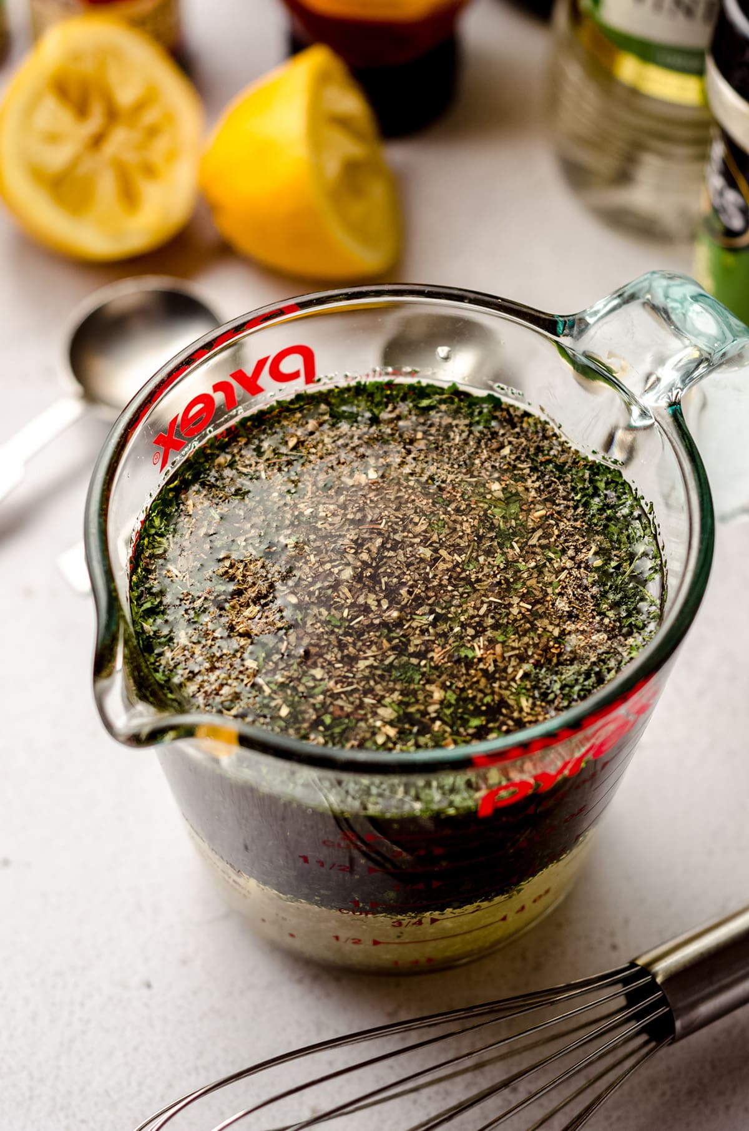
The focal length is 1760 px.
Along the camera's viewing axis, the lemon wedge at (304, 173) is 17.8 inches out.
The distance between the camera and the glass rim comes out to 11.6 inches.
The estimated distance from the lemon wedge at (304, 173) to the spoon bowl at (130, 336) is 2.5 inches.
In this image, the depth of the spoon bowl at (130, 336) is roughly 18.5 inches.
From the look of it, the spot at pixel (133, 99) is 19.0 inches from the camera.
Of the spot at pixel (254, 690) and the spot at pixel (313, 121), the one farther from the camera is the spot at pixel (313, 121).
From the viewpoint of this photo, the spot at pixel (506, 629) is 13.3 inches away.
